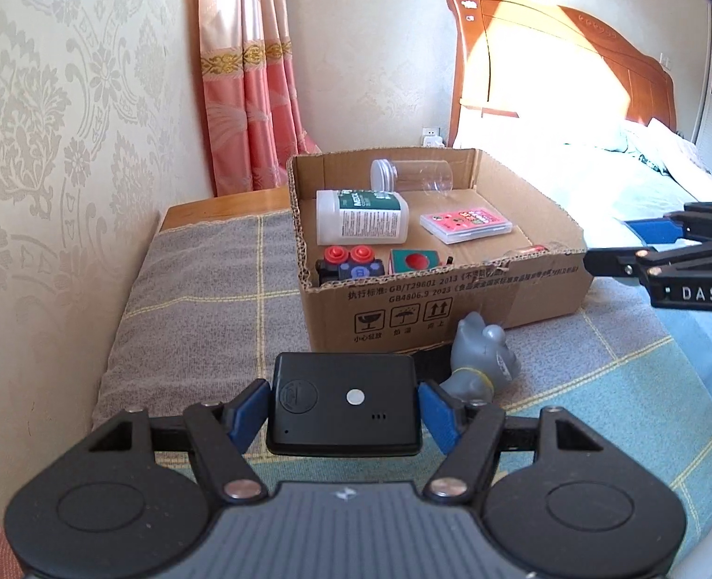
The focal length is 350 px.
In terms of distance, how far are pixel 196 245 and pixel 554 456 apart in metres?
0.385

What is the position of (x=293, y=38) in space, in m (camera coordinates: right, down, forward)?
(-0.226, -0.962, 1.066)

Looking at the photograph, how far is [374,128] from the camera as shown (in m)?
1.397

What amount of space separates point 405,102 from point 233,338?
1412 mm

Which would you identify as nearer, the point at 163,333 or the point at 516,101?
the point at 163,333

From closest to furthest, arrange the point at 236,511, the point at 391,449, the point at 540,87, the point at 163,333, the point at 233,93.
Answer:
the point at 236,511 → the point at 391,449 → the point at 163,333 → the point at 233,93 → the point at 540,87

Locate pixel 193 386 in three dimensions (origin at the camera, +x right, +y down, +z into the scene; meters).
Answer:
(-0.117, 0.069, 0.225)

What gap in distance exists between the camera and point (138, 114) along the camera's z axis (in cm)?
35.6

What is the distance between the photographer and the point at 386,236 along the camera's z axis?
12.43 inches

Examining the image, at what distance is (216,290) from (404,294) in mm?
183

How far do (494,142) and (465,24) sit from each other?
529mm

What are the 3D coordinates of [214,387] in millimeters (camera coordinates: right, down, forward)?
(-102, 70, 229)

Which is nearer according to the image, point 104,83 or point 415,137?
point 104,83

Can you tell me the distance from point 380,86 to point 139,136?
1185 millimetres

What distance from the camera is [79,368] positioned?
0.204 metres

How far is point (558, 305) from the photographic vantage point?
0.270 metres

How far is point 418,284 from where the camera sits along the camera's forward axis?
0.213 meters

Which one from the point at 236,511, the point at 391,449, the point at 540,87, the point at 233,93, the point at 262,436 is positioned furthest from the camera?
the point at 540,87

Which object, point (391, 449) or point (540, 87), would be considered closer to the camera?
point (391, 449)

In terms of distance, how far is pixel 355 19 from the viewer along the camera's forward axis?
3.504 ft

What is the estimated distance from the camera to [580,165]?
3.127 feet

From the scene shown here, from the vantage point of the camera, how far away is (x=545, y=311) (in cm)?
27.1

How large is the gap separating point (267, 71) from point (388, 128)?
0.714 metres
